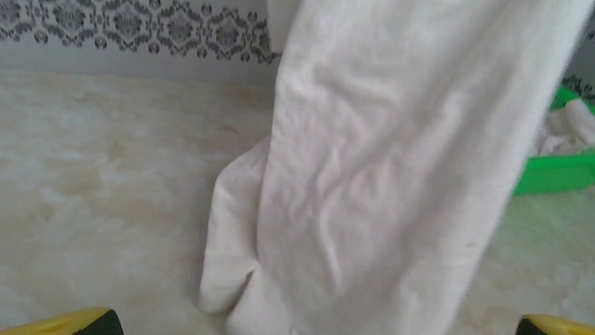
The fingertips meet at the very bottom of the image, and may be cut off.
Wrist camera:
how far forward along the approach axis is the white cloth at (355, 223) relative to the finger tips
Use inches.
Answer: 5.3 inches.
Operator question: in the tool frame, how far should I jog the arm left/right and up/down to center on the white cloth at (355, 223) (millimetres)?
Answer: 23 millimetres right, then 52 millimetres down.
